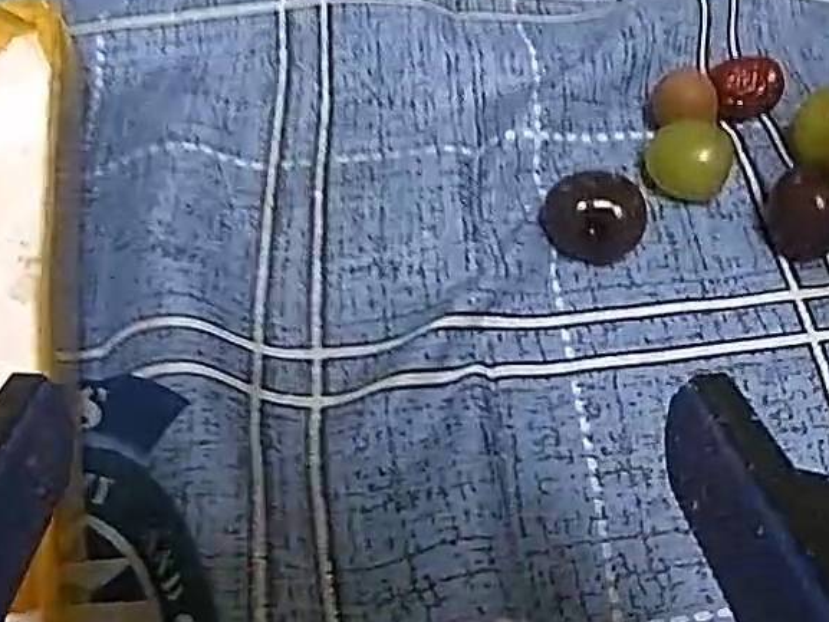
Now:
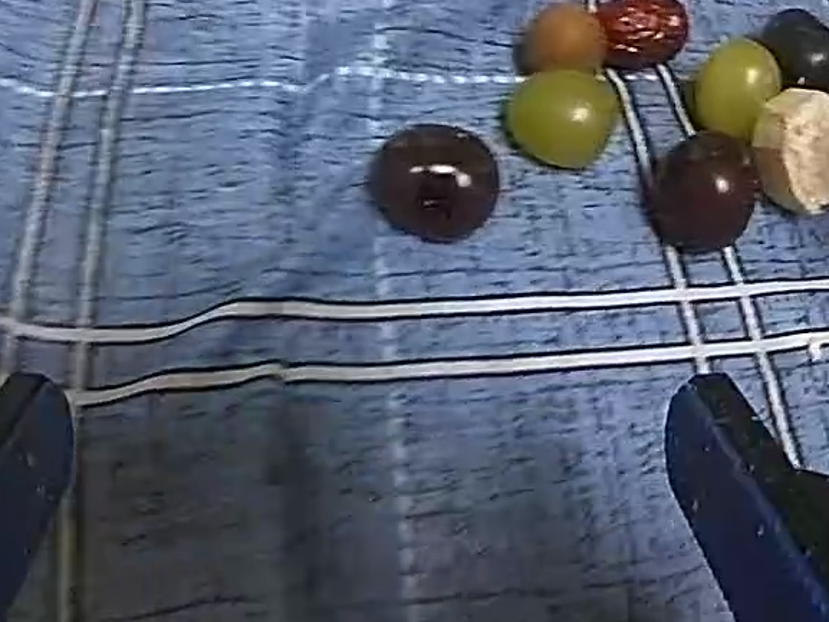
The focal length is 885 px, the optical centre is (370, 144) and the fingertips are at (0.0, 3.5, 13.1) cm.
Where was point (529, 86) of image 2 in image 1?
[659, 138]
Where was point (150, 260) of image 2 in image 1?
[368, 291]
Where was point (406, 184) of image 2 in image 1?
[573, 218]
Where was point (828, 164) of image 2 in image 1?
out of view
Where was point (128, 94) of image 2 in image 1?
[330, 162]
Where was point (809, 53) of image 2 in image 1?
out of view
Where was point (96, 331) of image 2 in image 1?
[329, 349]
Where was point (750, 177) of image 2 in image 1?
out of view
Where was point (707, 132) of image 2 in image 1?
[805, 163]
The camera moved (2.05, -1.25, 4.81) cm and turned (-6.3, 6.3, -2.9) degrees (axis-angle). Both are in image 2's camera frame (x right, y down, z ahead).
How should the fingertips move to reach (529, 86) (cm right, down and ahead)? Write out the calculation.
In image 1: (659, 138)
Lens distortion: small
With the camera's turn undone = (659, 138) rotated by (6.3, -6.3, 2.9) degrees = (558, 54)
Parallax in y = 54 − 86 = -32 px
Pixels from centre = 54 − 144 = -90 px
Depth = (focal length × move down − pixels from centre × move ahead) / parallax = (885 × (-1.25) − (-90) × 4.81) / (-32) = (-1106.25 − (-432.9)) / (-32) = -673.35 / (-32) = 21.0 cm
Right of the camera = (x − centre x) × depth / focal length = (529 − 370) × 21.0 / 885 = 3.8 cm
Down from the camera = (y − centre y) × depth / focal length = (86 − 144) × 21.0 / 885 = -1.4 cm
Offset = (right, down, depth) − fingertips = (3.8, -1.4, 21.0) − (0.0, 3.5, 13.1) = (3.8, -4.9, 7.9) cm
Between the fingers? no
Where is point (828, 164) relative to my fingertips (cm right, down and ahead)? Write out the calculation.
In image 1: out of view, so can't triangulate
Depth by eye ≈ 19.6 cm
Right of the camera ≈ 11.2 cm
Down from the camera ≈ 0.5 cm
Offset = (right, down, depth) − fingertips = (11.2, 0.5, 19.6) − (0.0, 3.5, 13.1) = (11.2, -3.0, 6.5) cm
Between the fingers? no
